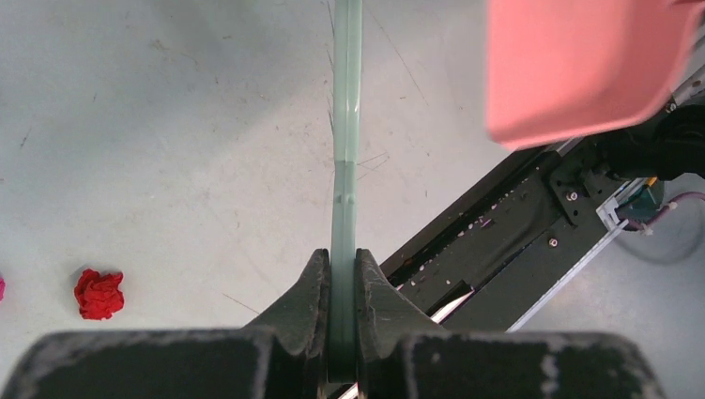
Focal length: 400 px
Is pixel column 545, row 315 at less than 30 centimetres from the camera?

no

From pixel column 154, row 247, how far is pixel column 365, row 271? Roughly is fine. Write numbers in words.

twenty-eight centimetres

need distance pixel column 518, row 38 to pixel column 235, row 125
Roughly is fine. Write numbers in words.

twenty-three centimetres

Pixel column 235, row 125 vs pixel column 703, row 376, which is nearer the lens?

pixel column 235, row 125

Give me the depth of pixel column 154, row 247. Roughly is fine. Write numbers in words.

thirty-three centimetres

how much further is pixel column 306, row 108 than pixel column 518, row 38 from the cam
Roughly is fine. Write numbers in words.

sixteen centimetres

